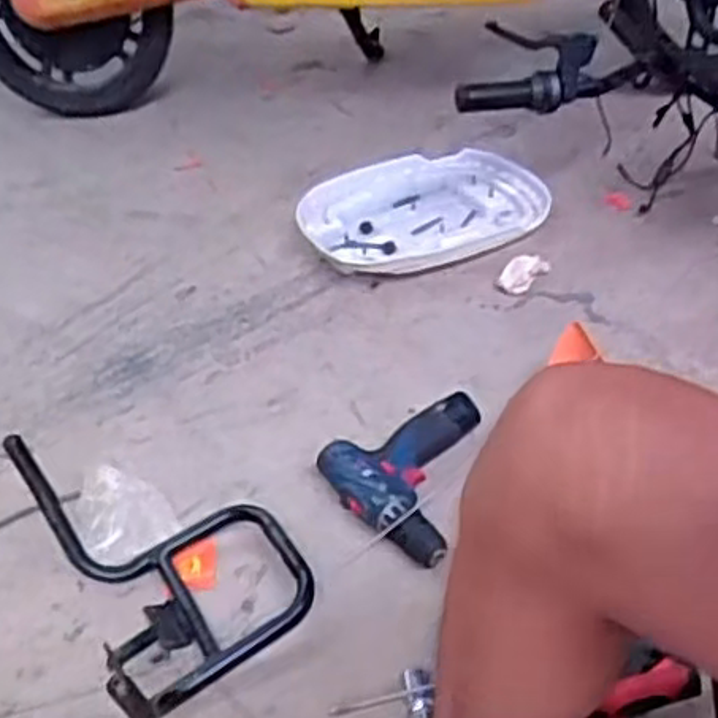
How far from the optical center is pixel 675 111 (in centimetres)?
150.0

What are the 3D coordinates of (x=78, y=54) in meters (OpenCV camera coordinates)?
(-0.500, -0.537, 1.816)

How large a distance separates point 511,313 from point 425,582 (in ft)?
1.576

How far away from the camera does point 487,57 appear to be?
6.987ft

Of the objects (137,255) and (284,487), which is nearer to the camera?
(284,487)

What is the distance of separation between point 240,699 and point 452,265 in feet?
2.382

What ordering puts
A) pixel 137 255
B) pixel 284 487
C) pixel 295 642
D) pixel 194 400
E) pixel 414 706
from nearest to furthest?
1. pixel 414 706
2. pixel 295 642
3. pixel 284 487
4. pixel 194 400
5. pixel 137 255

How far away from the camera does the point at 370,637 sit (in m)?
0.870

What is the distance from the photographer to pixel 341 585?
3.013 ft

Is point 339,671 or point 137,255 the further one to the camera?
point 137,255

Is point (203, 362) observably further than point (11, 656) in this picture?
Yes

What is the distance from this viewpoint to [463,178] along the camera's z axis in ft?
5.122

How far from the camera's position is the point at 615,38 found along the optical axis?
143.9 cm

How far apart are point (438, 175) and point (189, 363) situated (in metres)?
0.559

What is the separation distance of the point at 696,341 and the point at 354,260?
0.481 meters

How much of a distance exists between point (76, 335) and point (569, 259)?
2.264 feet

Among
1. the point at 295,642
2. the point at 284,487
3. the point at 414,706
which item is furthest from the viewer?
the point at 284,487

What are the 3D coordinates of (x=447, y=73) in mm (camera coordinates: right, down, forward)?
(204, -636, 2238)

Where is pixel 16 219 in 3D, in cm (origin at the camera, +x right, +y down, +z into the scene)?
(-53.2, -21.1, 155.3)

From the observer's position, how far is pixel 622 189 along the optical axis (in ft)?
5.049

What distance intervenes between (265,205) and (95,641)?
862mm

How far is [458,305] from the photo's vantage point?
1.302m

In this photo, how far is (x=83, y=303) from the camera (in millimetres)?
1382
